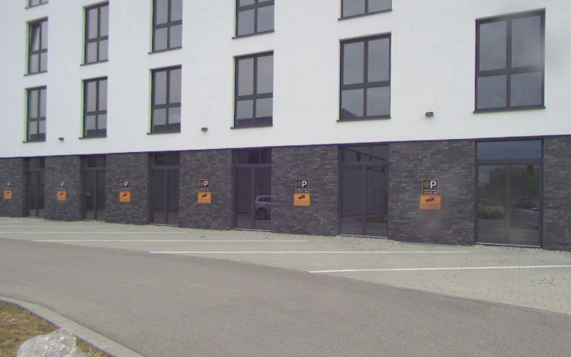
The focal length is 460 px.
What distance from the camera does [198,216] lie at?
17219 millimetres

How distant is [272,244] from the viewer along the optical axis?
1155 centimetres

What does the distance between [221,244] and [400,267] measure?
15.7ft

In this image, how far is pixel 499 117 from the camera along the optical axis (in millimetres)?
12660

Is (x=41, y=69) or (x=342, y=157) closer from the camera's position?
(x=342, y=157)

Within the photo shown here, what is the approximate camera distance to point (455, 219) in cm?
1306

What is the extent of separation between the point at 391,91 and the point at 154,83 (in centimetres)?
1014

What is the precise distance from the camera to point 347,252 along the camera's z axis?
34.2 ft

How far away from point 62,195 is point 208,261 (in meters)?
14.6

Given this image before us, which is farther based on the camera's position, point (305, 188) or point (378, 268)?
point (305, 188)

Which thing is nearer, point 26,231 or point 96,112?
point 26,231

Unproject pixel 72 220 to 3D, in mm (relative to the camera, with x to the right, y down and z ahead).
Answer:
(-8837, 1679, 18751)

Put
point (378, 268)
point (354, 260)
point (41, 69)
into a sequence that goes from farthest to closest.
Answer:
point (41, 69)
point (354, 260)
point (378, 268)

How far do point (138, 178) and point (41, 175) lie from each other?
651 cm

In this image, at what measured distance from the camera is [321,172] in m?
15.0

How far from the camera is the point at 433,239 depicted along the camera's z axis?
13253mm

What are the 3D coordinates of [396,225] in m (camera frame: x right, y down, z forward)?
(3.35, 1.37, 13.81)

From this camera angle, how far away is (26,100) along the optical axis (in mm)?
22470

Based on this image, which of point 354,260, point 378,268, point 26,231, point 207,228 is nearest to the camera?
point 378,268

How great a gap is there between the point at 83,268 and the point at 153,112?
11.8m

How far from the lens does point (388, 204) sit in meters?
14.0

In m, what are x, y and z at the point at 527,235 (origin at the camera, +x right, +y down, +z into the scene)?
(6.58, 1.49, 12.51)

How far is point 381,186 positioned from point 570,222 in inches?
203
